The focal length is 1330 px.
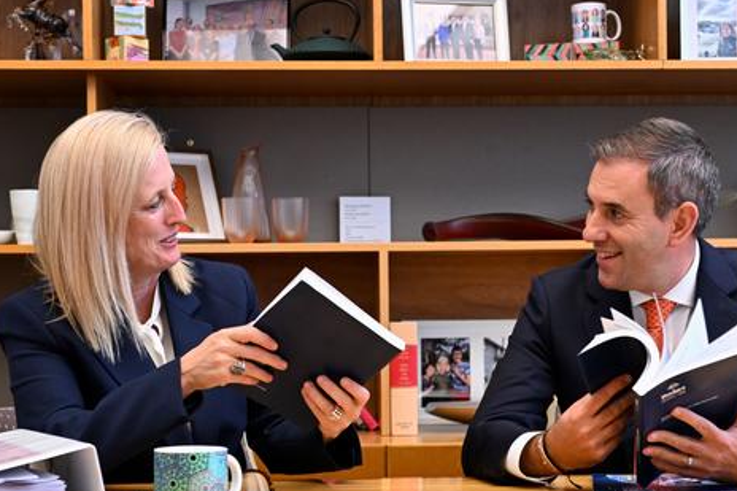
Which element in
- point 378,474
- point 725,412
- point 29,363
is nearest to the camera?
point 725,412

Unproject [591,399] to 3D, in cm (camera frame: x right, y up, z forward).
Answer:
(31, -22, 185)

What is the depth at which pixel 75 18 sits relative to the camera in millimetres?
3561

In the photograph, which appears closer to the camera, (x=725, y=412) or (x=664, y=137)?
(x=725, y=412)

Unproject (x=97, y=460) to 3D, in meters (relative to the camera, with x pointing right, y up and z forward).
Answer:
(-0.36, -0.29, 1.78)

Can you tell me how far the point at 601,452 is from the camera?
6.04 ft

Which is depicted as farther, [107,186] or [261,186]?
[261,186]

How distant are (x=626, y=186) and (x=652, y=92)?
1254mm

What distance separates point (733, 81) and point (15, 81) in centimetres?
182

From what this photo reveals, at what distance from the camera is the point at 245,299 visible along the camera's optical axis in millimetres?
2373

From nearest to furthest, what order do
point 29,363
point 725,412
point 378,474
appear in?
point 725,412
point 29,363
point 378,474

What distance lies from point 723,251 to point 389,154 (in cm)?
139

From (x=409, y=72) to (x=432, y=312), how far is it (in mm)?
683

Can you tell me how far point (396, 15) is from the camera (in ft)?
11.7

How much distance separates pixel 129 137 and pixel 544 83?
1456 millimetres

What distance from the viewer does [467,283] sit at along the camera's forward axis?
3574 mm

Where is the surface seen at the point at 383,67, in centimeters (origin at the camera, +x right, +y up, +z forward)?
(4, 43, 322)

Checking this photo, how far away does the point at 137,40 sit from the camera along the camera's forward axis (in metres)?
3.28

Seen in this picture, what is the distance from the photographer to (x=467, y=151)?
3599 mm

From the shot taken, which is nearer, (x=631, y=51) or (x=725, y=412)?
(x=725, y=412)

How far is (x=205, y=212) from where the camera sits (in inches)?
136

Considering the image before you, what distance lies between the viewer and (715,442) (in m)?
1.78

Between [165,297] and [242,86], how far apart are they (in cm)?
126
